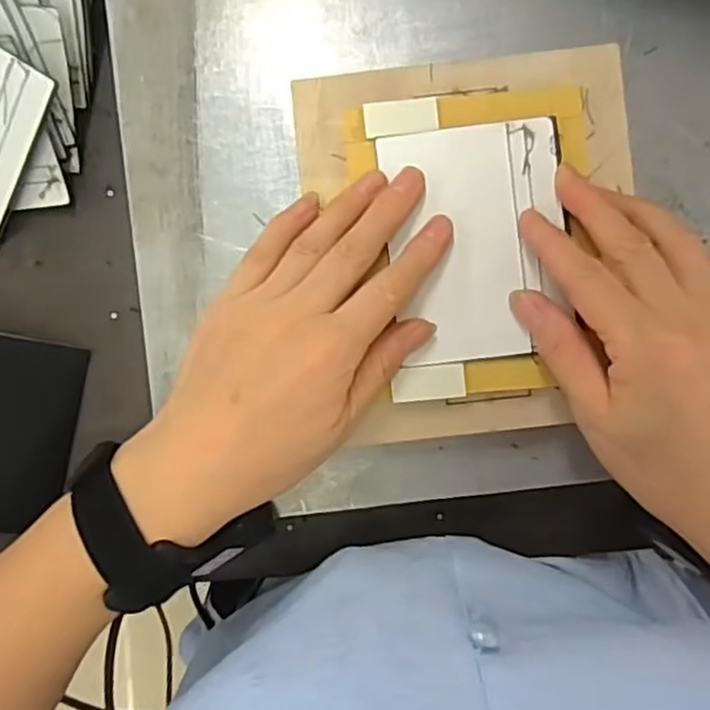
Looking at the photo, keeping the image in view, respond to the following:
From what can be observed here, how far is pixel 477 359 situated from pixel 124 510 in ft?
0.546

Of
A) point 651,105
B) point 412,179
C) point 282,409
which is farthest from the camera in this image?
point 651,105

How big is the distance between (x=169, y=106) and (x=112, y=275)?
0.324 ft

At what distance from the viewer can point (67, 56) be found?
353 mm

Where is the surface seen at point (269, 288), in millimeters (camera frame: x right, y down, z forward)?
(-37, -29, 293)

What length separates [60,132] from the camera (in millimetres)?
363

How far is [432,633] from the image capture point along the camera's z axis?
0.252 meters

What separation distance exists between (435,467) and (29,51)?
0.964 ft

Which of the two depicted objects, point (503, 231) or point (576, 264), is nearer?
point (576, 264)

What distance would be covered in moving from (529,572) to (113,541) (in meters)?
0.190

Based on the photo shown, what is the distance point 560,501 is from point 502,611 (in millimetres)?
122

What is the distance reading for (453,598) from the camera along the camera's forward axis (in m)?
0.276

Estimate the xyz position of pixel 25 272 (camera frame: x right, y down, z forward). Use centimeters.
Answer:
(-18.3, -4.6, 38.3)

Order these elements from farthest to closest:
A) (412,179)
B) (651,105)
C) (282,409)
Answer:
1. (651,105)
2. (412,179)
3. (282,409)

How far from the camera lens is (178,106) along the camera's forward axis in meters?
0.349

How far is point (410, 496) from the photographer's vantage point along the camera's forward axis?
350 millimetres

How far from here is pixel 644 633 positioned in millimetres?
256

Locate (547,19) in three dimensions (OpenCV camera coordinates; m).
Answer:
(0.098, -0.171, 0.343)

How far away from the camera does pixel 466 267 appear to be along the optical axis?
12.54 inches

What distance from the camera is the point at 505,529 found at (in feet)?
1.234

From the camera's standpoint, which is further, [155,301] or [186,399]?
[155,301]

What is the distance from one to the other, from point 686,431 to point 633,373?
30 millimetres

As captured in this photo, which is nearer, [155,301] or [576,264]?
[576,264]
